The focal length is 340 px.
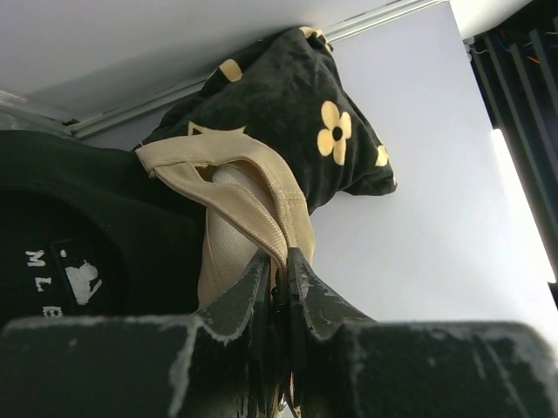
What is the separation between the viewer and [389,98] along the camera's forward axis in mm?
812

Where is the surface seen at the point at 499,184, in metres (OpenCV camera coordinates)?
(0.531, -0.060, 0.834)

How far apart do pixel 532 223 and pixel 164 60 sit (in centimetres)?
269.8

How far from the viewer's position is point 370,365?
3.1cm

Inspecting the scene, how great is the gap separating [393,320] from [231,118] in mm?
596

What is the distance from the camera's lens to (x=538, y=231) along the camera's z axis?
2.396 m

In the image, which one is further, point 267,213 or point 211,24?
point 211,24

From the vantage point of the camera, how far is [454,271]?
0.823m

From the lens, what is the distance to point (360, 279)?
806 mm

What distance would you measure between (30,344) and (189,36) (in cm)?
62.2

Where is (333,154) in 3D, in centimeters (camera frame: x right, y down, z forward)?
(9.2, -10.1, 63.6)

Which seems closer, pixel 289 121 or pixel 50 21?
pixel 50 21

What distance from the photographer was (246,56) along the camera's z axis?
688mm

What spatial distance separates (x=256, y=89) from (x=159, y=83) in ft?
0.796

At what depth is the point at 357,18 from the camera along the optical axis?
0.787 meters

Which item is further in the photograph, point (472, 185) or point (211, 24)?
point (472, 185)

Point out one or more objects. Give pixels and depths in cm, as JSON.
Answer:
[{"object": "black cap", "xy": [78, 252], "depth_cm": 12.8}]

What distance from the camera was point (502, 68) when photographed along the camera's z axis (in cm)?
208.6
